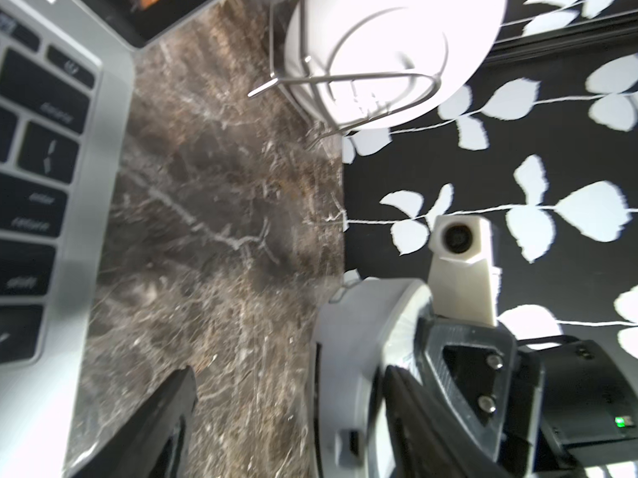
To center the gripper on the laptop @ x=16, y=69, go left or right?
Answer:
Hmm, left.
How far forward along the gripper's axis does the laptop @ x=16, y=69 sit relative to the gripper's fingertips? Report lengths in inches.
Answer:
1.5 inches in the pointing direction.
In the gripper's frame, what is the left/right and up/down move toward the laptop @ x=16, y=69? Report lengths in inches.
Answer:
It's 3.4 inches to the left and 3.5 inches up.
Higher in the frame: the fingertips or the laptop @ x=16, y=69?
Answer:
The laptop @ x=16, y=69 is higher in the frame.
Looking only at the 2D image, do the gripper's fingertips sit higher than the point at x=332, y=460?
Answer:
Yes.
